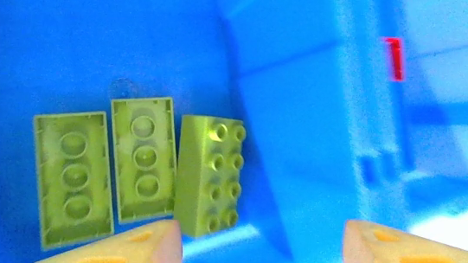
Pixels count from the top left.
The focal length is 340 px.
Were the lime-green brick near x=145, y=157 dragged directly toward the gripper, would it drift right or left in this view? Right.
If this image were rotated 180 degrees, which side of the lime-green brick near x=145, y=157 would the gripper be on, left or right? Left.
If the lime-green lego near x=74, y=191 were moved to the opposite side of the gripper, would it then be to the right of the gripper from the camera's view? Yes.
